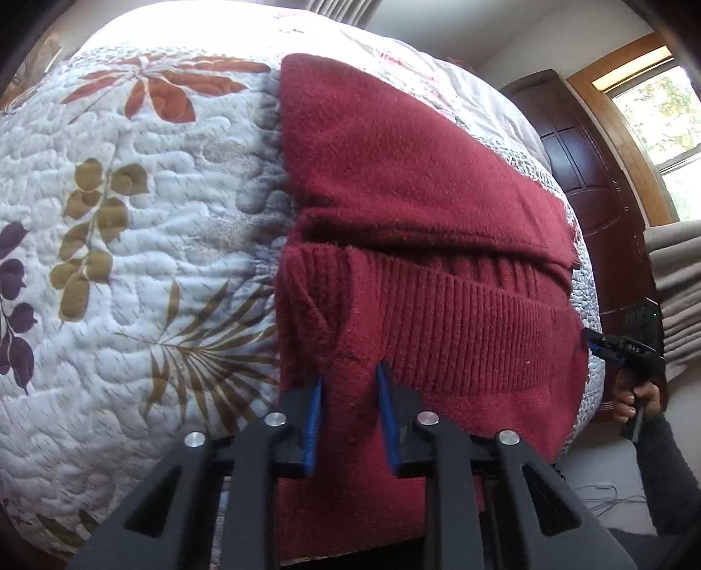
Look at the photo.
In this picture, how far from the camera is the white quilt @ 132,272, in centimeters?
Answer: 10.2cm
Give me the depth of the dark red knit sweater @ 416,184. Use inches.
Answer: 6.4in
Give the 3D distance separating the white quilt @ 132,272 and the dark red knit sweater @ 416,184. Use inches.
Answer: 6.9in
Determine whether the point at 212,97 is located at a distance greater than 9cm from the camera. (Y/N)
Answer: Y
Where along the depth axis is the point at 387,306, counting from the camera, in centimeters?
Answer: 13.6cm
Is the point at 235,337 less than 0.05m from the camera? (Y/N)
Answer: N
